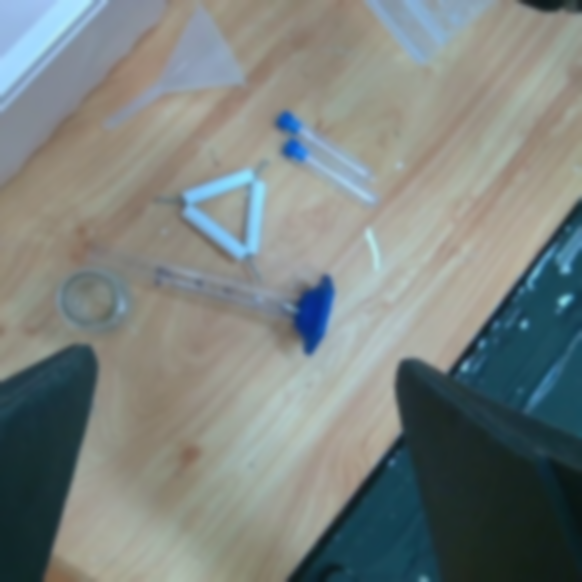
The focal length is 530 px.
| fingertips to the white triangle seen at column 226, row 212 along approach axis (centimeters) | 21.6 |
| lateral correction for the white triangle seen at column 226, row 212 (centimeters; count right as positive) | -1.8 |
